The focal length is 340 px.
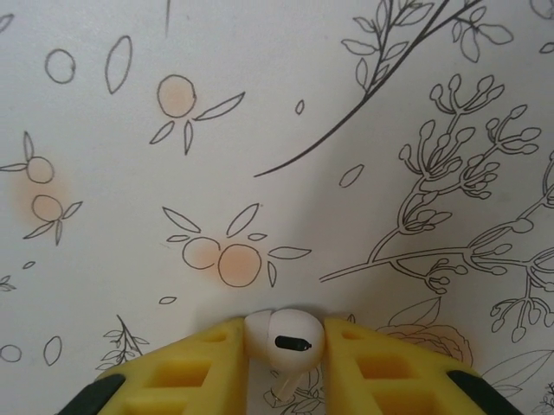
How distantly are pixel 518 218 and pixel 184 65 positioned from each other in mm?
88

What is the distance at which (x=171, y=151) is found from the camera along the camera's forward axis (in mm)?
73

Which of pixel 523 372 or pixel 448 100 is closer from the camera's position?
pixel 448 100

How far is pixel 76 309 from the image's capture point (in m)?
0.088

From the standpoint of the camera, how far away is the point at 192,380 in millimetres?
72

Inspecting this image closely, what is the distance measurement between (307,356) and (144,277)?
4.5 cm

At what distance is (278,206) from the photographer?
0.080 metres

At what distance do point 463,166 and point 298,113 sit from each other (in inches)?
1.62

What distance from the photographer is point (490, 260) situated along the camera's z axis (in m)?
0.090

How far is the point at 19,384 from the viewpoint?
0.096m

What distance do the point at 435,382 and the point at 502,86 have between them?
6.2 cm

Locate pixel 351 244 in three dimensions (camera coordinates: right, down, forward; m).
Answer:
(0.018, 0.009, 0.085)

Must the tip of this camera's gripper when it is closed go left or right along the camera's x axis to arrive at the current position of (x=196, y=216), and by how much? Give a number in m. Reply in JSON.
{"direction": "left", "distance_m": 0.021}

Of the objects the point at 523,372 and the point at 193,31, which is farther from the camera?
the point at 523,372

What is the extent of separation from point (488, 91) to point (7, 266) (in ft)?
0.391

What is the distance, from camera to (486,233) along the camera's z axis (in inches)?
3.40

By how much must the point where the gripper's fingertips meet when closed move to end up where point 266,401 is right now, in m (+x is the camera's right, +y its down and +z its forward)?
(-0.005, 0.026, 0.012)

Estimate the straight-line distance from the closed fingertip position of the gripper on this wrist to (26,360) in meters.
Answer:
0.072

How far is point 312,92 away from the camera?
0.231 feet

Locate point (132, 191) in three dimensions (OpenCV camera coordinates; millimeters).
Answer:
(-33, -4, 76)

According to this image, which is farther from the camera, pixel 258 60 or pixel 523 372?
pixel 523 372

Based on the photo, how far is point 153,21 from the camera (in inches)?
2.50

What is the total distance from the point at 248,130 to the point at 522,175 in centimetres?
6.6

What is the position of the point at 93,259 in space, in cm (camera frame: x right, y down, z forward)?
(-4.6, 1.3, 8.2)

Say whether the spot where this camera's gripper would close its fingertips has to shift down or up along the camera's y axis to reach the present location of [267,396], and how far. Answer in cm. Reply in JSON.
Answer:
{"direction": "down", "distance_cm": 2.3}
